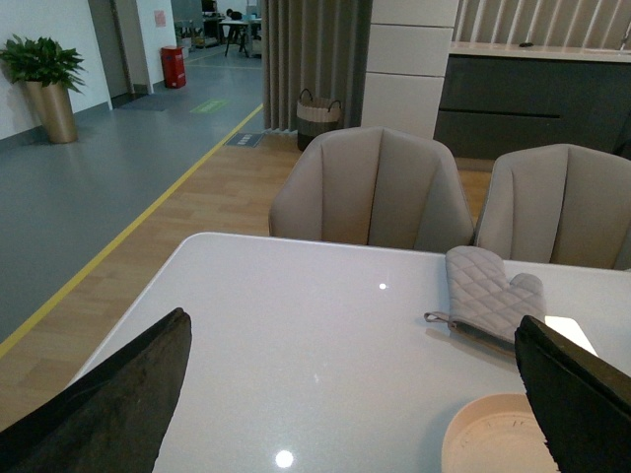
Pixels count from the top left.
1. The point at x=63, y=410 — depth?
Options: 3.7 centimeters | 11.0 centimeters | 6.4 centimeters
6.4 centimeters
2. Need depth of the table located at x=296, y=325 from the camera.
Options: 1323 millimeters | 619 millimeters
619 millimeters
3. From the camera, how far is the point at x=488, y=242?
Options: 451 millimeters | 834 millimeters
834 millimeters
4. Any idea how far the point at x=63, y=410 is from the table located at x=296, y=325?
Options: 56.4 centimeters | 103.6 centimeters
56.4 centimeters
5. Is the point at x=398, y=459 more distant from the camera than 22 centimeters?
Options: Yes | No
Yes
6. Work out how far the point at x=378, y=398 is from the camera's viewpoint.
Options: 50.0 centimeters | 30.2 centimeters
50.0 centimeters
